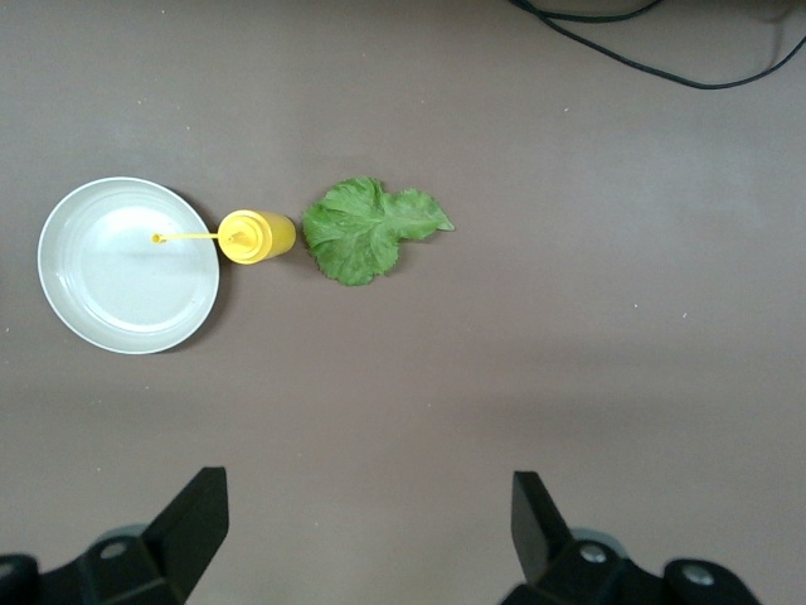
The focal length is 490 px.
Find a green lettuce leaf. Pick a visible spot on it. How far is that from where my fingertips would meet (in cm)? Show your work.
Where the fingertips would meet: at (374, 482), depth ≈ 16.4 cm
Green lettuce leaf: at (369, 230), depth ≈ 55.6 cm
Forward = object depth - fingertip depth = 55.6 - 16.4 = 39.2 cm
Right of the fingertips ≈ -3.1 cm
Down from the fingertips ≈ -14.5 cm
Total distance = √(forward² + right² + down²) = √(39.2² + (-3.1)² + (-14.5)²) = 41.9 cm
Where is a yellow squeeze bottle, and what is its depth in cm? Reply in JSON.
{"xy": [260, 237], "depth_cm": 42.1}
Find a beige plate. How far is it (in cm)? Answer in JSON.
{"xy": [129, 265], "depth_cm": 56.0}
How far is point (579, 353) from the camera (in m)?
0.604
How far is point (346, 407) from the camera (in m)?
0.602
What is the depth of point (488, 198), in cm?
57.2
